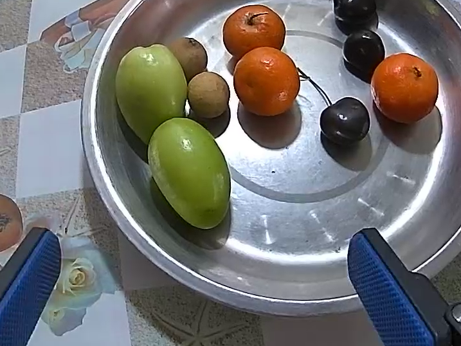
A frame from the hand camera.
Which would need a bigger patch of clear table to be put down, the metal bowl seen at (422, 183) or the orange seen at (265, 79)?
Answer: the metal bowl
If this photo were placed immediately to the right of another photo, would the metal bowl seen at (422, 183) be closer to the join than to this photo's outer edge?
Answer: no
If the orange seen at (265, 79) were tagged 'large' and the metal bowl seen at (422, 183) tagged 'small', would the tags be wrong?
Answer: yes
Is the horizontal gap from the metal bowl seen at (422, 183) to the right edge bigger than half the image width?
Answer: no
